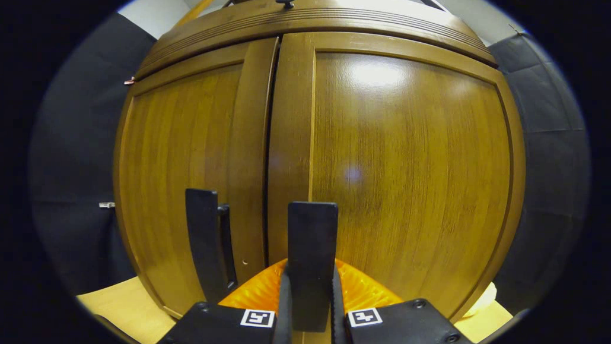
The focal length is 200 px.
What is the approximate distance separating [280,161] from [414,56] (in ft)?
0.570

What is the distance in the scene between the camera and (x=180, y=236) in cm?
16.4

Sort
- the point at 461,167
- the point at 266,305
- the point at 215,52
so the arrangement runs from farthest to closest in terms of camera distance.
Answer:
1. the point at 215,52
2. the point at 461,167
3. the point at 266,305

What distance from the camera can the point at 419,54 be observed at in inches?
5.09

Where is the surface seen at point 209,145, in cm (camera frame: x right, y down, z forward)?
(-8.9, -2.8, 15.8)

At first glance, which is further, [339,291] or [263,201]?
[263,201]

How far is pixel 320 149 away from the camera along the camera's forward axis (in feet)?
0.471

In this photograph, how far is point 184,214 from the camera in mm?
162

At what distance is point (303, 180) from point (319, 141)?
0.119 feet

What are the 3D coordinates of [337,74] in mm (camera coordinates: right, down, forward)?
(27, -94, 141)

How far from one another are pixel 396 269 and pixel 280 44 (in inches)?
10.65

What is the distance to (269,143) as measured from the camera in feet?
0.499

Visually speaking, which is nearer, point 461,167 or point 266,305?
point 266,305

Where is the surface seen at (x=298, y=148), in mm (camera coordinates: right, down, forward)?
(-5, -20, 143)

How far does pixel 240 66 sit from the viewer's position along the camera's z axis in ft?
0.506

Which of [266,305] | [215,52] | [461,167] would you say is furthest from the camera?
[215,52]

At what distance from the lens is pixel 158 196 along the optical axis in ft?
0.547

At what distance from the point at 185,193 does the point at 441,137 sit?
21.4 cm

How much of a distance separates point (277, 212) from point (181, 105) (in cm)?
16.5

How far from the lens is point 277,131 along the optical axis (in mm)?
146

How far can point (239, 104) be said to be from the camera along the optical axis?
0.154m

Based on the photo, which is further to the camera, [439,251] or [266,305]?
[439,251]

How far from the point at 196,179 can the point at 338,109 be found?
14.6 centimetres
